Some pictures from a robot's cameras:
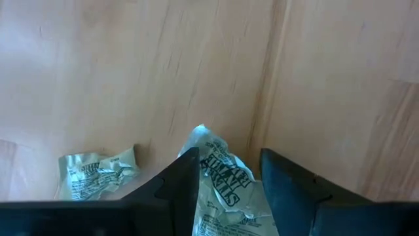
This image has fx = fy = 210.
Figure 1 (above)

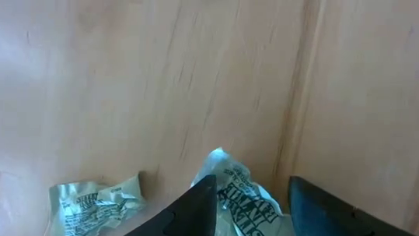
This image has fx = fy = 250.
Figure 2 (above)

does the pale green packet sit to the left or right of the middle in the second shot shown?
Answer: Left
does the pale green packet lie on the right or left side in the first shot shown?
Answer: Left
